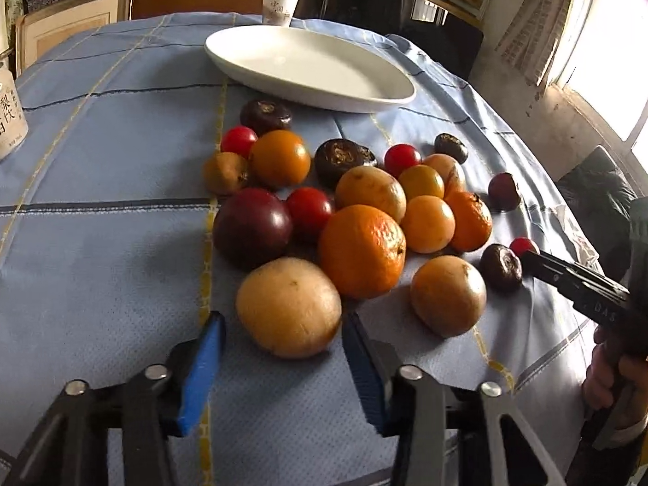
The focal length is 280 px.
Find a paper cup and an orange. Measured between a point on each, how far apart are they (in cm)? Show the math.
Paper cup: pixel (278, 6), depth ~ 38.5 cm
Orange: pixel (360, 241), depth ~ 12.1 cm
Offset across the image ~ 45.0 cm
Depth offset = 38.5 - 12.1 = 26.4 cm
Total distance = sqrt(offset across the image**2 + depth offset**2) = sqrt(45.0**2 + 26.4**2) = 52.2 cm
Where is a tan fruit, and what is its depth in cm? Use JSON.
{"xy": [365, 185], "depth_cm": 15.4}
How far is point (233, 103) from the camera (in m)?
0.239
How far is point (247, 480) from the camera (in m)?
0.083
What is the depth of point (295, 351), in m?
0.111
